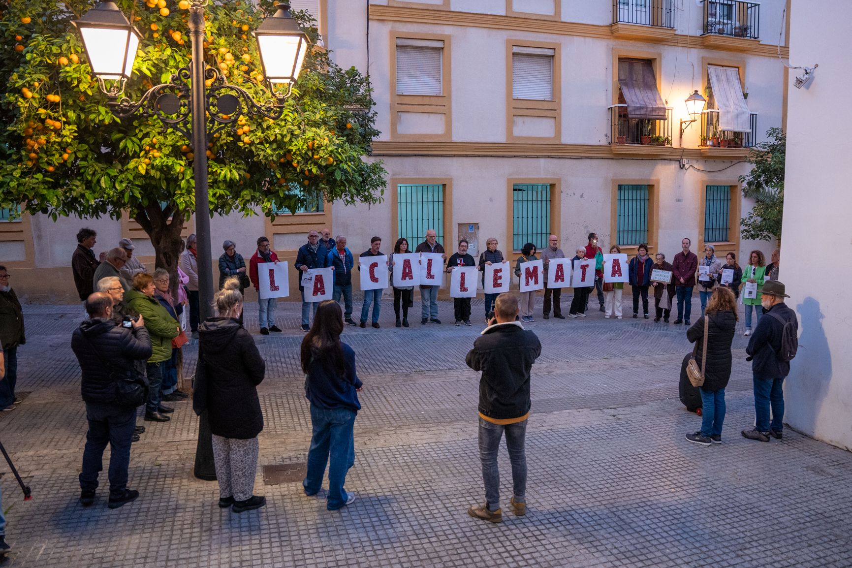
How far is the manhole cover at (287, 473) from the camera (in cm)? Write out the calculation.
Opposite edges: (263, 475), (306, 472)
True size ≈ 38.5 cm
Size in pixels = √((306 - 263)² + (475 - 472)²) = 43 px
Focal length ≈ 680 px
Depth = focal length · true size / size in pixels = 680 · 38.5 / 43 = 608.8 cm
